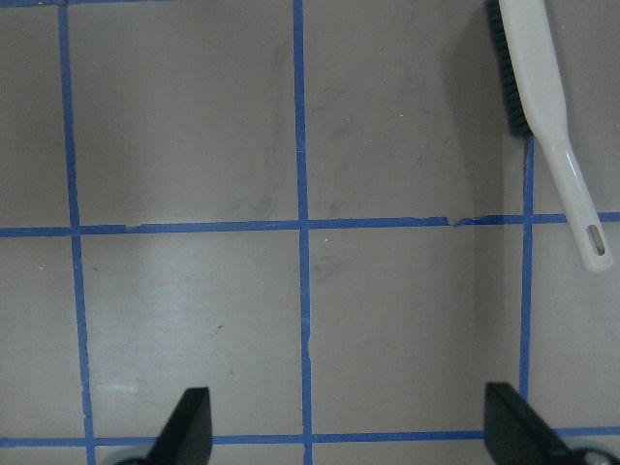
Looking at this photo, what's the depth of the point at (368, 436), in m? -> ~0.501 m
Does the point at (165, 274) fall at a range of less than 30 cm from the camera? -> no
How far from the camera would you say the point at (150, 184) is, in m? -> ~0.475 m
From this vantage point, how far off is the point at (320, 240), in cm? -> ~48.0 cm
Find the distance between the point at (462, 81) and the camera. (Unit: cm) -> ~46.4 cm
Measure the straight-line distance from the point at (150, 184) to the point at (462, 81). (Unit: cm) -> ~34.4 cm
